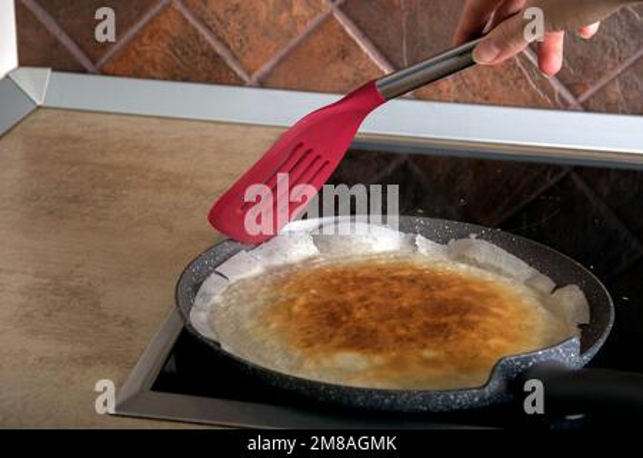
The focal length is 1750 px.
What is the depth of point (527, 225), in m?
1.243
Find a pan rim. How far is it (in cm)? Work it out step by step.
Position in the image: (410, 392)
Opposite edges: (175, 298), (612, 324)
Apparent size = √((612 − 175)² + (324 − 298)²) = 438 px
Actual size ≈ 25.1 cm
Depth = focal length × actual size / apparent size = 1750 × 25.1 / 438 = 100.3 cm
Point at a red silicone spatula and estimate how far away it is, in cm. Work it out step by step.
Position in the image: (315, 152)
Opposite edges: (217, 229), (477, 40)
Apparent size = √((477 − 217)² + (229 − 40)²) = 321 px
Actual size ≈ 21.4 cm
Depth = focal length × actual size / apparent size = 1750 × 21.4 / 321 = 116.7 cm
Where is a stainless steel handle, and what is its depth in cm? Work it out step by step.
Position in the image: (426, 70)
Opposite edges: (379, 92), (480, 39)
Apparent size = √((480 − 379)² + (92 − 39)²) = 114 px
Actual size ≈ 7.5 cm
Depth = focal length × actual size / apparent size = 1750 × 7.5 / 114 = 115.1 cm
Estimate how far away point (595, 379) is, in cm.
94.0
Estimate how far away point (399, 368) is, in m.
1.010
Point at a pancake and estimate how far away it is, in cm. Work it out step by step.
Position in the image: (385, 321)
Opposite edges: (210, 318), (576, 327)
Apparent size = √((576 − 210)² + (327 − 318)²) = 366 px
Actual size ≈ 22.3 cm
Depth = focal length × actual size / apparent size = 1750 × 22.3 / 366 = 106.6 cm
